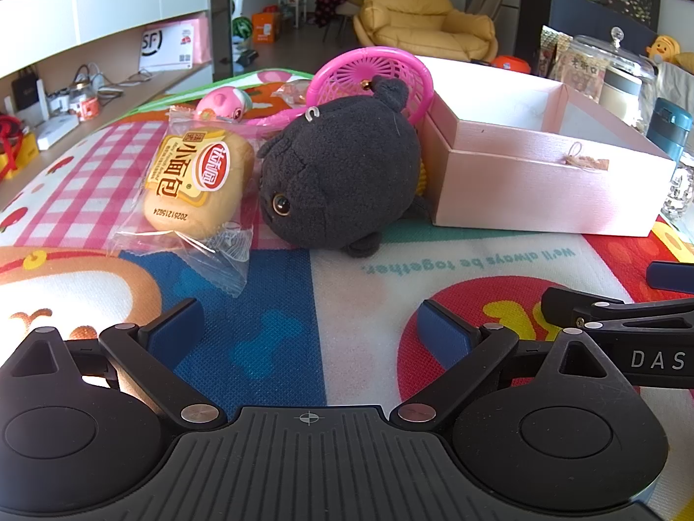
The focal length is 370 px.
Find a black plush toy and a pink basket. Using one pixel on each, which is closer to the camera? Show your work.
Black plush toy: at (341, 168), depth ≈ 16.1 cm
Pink basket: at (371, 82), depth ≈ 18.7 cm
Depths: 16.1 < 18.7
Answer: black plush toy
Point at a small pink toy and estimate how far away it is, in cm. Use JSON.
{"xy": [223, 102], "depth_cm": 27.2}
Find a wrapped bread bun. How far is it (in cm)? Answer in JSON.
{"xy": [199, 183], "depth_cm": 17.9}
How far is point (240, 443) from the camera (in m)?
0.05
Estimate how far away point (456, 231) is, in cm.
20.8
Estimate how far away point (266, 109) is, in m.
0.37
